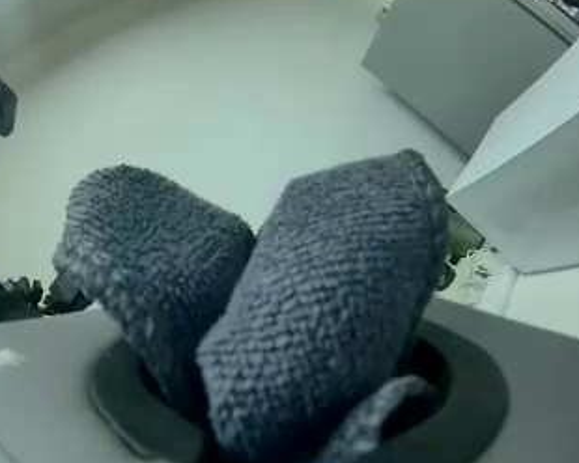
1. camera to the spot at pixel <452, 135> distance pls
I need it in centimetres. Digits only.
88.0
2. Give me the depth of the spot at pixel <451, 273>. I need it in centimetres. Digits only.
82.8
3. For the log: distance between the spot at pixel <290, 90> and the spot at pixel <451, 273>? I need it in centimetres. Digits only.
89.6
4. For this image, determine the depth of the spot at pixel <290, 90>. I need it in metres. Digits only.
1.039
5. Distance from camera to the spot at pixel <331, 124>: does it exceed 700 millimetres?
yes
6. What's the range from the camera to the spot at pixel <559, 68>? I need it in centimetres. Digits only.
34.0
